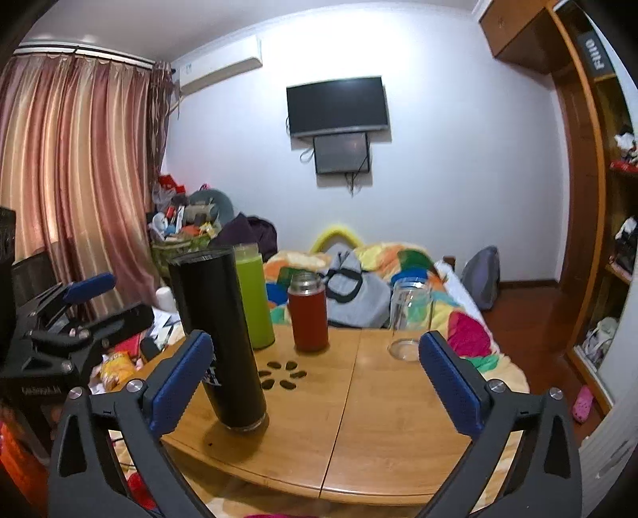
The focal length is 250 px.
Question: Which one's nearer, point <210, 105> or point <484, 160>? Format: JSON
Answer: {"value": "point <484, 160>"}

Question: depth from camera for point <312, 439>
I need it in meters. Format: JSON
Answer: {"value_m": 0.22}

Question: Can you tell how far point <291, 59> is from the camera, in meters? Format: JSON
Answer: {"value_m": 1.49}

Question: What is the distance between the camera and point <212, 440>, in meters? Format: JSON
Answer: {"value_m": 0.21}

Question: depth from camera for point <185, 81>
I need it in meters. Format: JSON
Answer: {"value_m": 1.58}

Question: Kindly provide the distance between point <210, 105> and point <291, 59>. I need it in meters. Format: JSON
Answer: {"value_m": 0.84}

